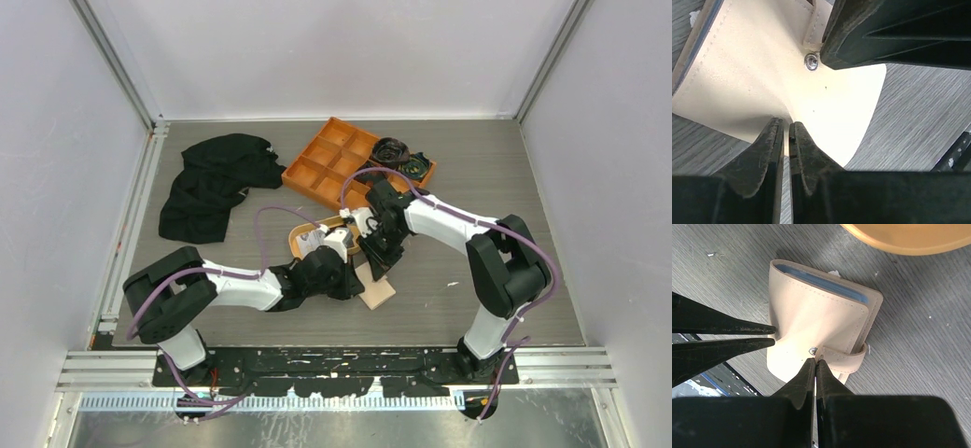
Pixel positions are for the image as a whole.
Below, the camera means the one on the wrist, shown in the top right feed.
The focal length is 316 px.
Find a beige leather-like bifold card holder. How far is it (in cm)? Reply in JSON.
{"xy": [765, 76], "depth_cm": 13.9}
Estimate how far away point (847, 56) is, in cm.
13.3
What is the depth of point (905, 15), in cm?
10.3
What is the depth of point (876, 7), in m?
0.086
